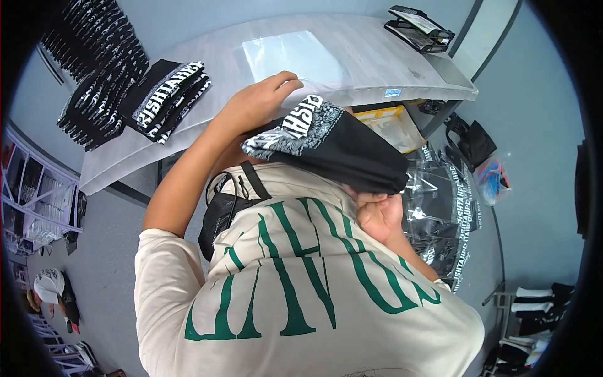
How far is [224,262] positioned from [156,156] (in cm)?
37.5

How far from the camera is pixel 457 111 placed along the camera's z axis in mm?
1188

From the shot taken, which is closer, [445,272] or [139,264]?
[139,264]

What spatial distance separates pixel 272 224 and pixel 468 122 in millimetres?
1813

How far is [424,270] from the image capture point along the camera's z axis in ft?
1.131

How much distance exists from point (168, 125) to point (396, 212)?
0.554m

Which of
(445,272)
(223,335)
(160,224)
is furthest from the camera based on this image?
(445,272)

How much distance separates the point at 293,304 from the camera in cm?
19.0

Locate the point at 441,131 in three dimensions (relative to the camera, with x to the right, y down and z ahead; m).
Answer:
(1.190, -0.469, 1.199)

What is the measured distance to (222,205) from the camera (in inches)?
15.88

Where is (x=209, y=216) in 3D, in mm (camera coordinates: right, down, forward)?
(-196, 63, 405)

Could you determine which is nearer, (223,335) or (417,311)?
(223,335)

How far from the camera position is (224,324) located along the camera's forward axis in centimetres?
15.6

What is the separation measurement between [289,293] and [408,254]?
27.5cm

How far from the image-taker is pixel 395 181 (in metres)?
0.248

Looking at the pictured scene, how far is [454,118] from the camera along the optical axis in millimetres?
1247

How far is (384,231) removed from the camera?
0.331 m

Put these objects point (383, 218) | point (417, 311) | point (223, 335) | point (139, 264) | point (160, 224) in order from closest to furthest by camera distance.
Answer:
point (223, 335) → point (417, 311) → point (139, 264) → point (160, 224) → point (383, 218)

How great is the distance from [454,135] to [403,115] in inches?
23.59

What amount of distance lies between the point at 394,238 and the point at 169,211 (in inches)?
16.34

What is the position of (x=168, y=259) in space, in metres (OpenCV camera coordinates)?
(-0.190, 0.105, 0.228)

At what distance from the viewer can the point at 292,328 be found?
15.9 cm

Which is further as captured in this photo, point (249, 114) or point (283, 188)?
point (283, 188)
